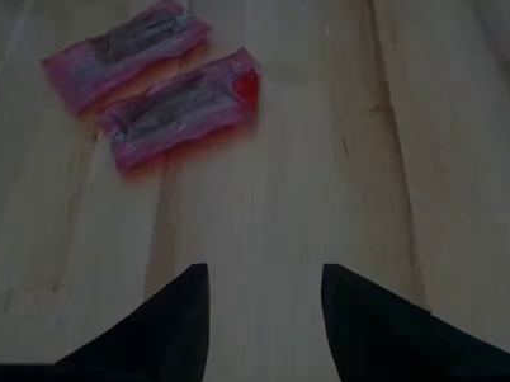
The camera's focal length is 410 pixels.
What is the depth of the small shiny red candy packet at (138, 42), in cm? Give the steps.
True span ≈ 10.9 cm
Edges: (57, 88), (189, 14)
Span in pixels = sqrt((189 - 57)^2 + (88 - 14)^2) = 151 px
Depth = focal length * true span / span in pixels = 410 * 10.9 / 151 = 29.6 cm
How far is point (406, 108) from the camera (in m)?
0.249
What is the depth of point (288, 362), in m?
0.188
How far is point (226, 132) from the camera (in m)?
0.253
